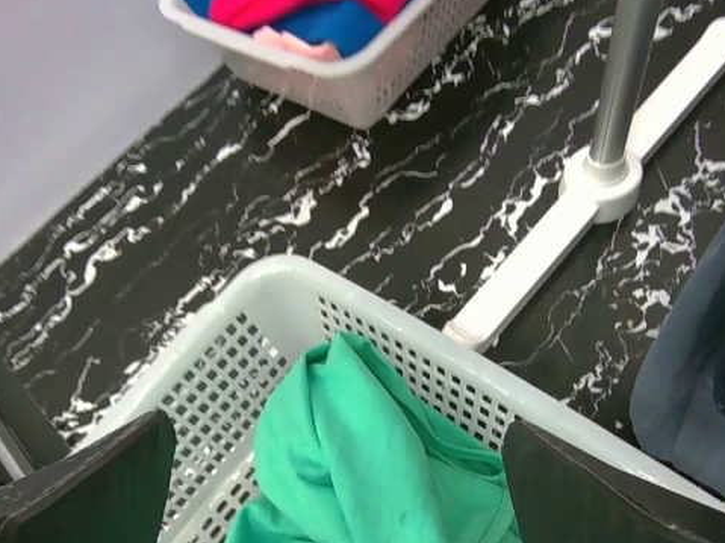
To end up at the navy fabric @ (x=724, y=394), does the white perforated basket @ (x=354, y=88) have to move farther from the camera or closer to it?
closer

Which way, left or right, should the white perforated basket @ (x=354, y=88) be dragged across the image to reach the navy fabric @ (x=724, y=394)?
right

